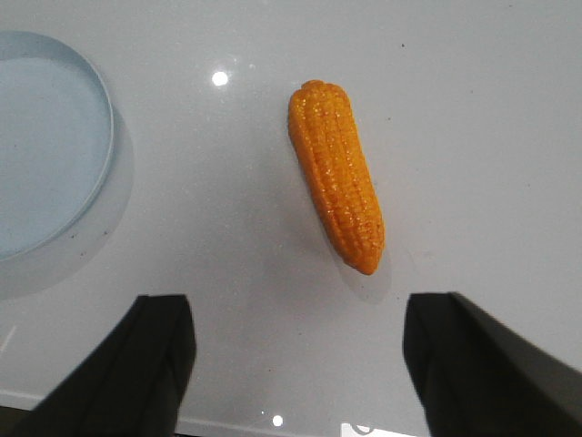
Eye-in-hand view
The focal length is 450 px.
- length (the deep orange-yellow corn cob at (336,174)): 13.5 centimeters.
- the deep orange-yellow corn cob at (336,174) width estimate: 4.2 centimeters.
